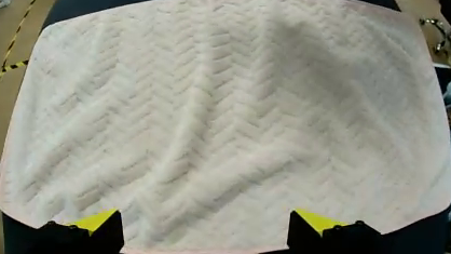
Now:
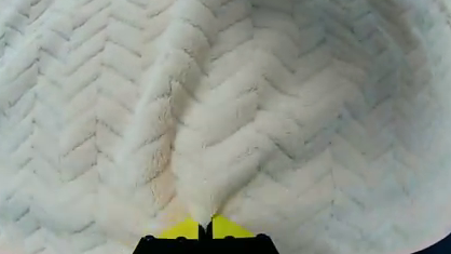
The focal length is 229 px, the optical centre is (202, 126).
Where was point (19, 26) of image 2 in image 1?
[88, 89]
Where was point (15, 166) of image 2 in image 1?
[88, 177]
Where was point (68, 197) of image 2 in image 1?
[126, 194]
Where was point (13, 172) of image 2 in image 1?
[86, 181]
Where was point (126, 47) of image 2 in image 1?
[163, 112]
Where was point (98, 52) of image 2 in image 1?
[147, 114]
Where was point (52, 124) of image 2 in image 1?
[118, 153]
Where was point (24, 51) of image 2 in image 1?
[94, 107]
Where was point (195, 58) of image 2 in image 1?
[200, 120]
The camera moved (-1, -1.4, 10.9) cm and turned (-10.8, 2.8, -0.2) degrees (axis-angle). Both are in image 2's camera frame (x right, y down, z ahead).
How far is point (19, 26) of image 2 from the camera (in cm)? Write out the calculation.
In image 1: (88, 89)
Lens distortion: too large to triangulate
Estimated depth ≈ 12.0 cm
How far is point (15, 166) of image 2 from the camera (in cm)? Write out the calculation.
In image 1: (88, 177)
Lens distortion: too large to triangulate
Estimated depth ≈ 11.4 cm
